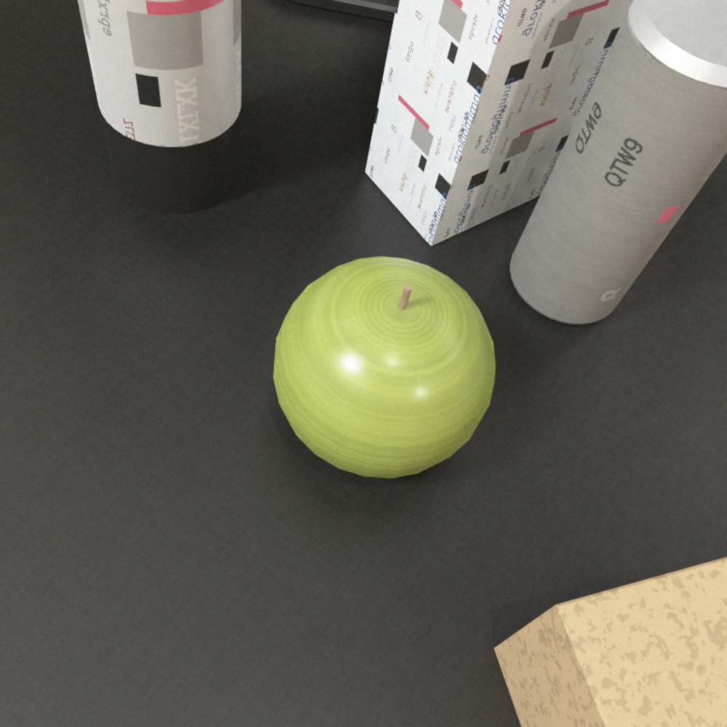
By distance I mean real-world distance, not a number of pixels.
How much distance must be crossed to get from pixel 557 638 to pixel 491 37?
0.199 metres

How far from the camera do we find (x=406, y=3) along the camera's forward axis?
0.287 metres

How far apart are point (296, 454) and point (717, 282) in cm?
22.8

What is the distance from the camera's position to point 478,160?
1.024 ft

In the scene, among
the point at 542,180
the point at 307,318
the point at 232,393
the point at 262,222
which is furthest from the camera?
the point at 542,180

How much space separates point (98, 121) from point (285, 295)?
0.449ft

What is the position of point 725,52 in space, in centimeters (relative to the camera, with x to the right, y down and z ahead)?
(11.2, -9.6, 22.7)

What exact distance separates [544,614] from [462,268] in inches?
6.96

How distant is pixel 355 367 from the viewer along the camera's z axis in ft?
0.747

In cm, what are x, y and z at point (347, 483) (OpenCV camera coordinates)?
(-0.6, 4.5, 27.9)

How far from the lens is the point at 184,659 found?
0.782 feet

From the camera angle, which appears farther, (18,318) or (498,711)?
(18,318)

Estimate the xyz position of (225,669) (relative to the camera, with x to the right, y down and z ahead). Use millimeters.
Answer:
(-45, 99, 238)

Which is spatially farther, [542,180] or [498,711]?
[542,180]

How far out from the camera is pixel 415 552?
0.268m

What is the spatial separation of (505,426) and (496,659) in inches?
3.60

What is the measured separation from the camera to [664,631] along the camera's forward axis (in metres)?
0.203

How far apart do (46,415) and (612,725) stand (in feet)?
0.708

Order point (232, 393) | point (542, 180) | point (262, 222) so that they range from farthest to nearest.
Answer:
point (542, 180), point (262, 222), point (232, 393)

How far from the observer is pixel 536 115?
1.023ft

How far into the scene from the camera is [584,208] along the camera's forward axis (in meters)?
0.279

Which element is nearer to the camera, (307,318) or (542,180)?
(307,318)

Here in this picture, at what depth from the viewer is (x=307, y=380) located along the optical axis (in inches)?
9.27
